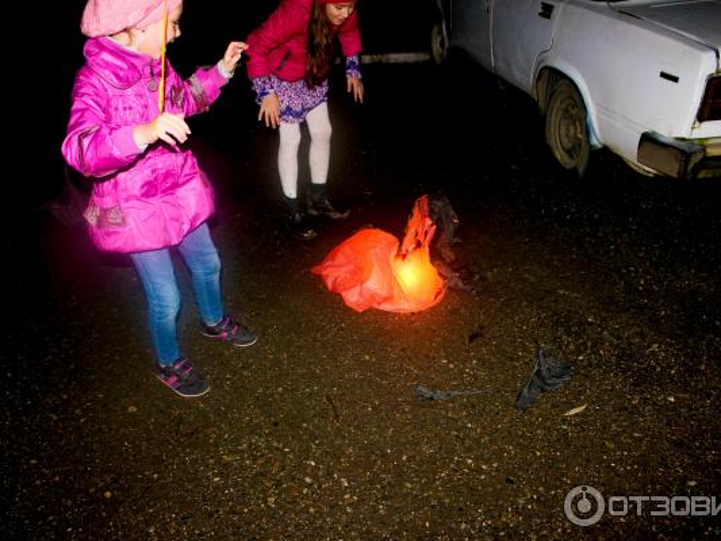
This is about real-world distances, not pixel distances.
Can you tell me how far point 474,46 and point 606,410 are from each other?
4.40m

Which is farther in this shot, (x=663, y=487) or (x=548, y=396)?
(x=548, y=396)

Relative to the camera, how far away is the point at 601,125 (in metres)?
4.19

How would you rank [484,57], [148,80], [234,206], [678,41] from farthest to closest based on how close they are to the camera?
1. [484,57]
2. [234,206]
3. [678,41]
4. [148,80]

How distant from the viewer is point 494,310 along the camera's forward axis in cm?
352

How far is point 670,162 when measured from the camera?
11.8ft

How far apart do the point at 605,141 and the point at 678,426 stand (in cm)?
235

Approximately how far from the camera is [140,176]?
2.25 metres

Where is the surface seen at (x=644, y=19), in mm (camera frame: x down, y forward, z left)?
(-1733, 3754, -1962)

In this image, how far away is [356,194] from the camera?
4.78 meters

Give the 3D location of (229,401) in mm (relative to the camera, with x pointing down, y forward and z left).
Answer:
(718, 2988, 721)

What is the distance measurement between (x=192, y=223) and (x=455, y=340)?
5.59 feet

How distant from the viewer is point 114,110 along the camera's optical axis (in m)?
2.07

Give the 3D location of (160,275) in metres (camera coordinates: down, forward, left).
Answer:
(0.02, 2.53, 0.93)

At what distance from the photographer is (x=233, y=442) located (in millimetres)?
2761

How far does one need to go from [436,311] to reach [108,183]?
2.10 metres

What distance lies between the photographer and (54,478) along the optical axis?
2.62 m

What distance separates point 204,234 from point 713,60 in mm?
3177

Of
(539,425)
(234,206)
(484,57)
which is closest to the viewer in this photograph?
(539,425)

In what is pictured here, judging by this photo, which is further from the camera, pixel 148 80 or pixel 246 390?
pixel 246 390

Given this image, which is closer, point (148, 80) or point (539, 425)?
point (148, 80)

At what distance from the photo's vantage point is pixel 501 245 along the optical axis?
409 cm

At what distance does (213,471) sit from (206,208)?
4.15 ft
